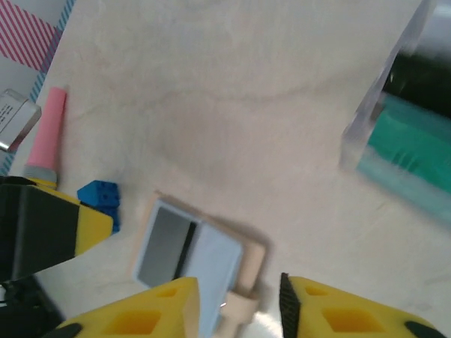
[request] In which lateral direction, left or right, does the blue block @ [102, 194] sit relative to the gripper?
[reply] left
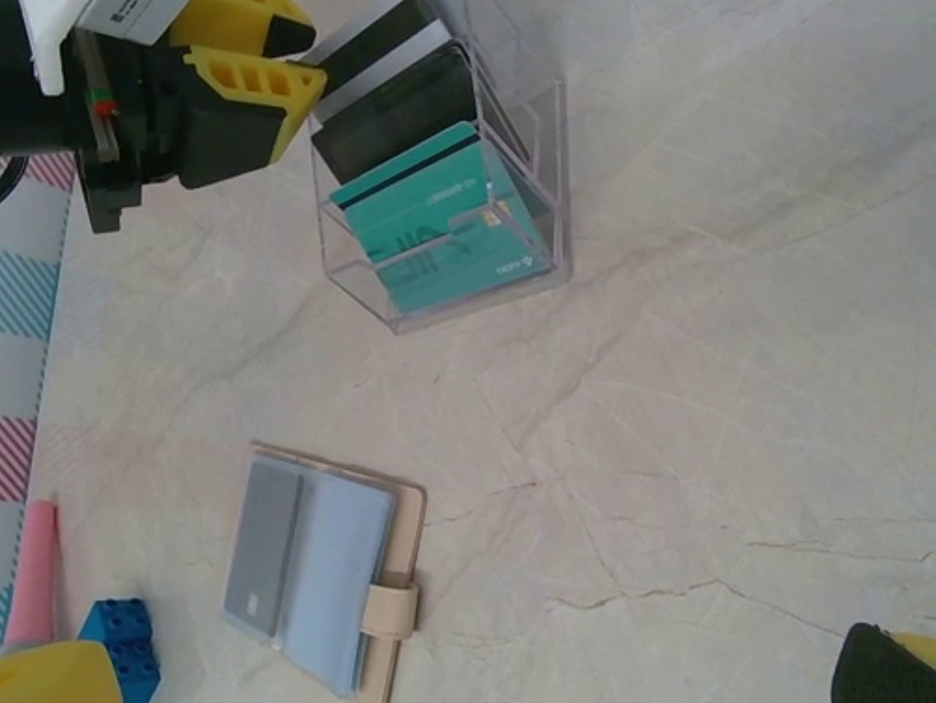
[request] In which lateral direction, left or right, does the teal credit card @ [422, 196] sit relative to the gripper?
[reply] left
